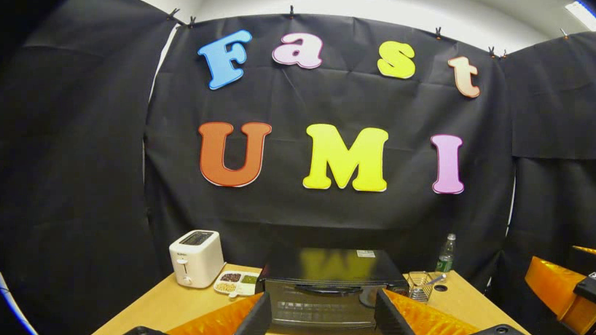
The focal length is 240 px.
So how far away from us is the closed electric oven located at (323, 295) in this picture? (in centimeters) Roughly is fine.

37 centimeters

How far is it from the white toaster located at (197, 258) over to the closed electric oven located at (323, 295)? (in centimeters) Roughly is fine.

39 centimeters

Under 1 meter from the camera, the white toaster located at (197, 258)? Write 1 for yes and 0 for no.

1

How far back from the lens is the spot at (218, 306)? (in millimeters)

483 millimeters

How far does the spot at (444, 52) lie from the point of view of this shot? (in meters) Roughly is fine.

0.88 meters

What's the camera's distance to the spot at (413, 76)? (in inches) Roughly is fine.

35 inches

